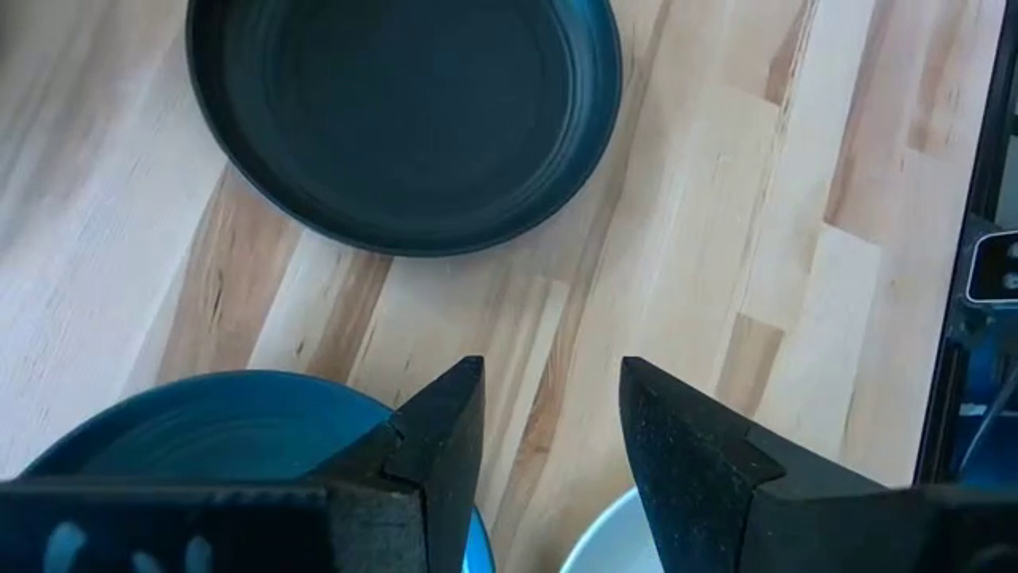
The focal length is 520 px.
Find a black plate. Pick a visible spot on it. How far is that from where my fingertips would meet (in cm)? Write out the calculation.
Where the fingertips would meet: pixel (560, 381), depth ≈ 11.0 cm
Black plate: pixel (411, 113), depth ≈ 25.3 cm
Forward = object depth - fingertip depth = 25.3 - 11.0 = 14.3 cm
Right of the fingertips ≈ -6.0 cm
Down from the fingertips ≈ -10.6 cm
Distance = sqrt(forward^2 + right^2 + down^2) = sqrt(14.3^2 + (-6.0)^2 + (-10.6)^2) = 18.8 cm
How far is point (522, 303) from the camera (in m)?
0.260
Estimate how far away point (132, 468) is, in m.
0.205
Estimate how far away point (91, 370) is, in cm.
22.0
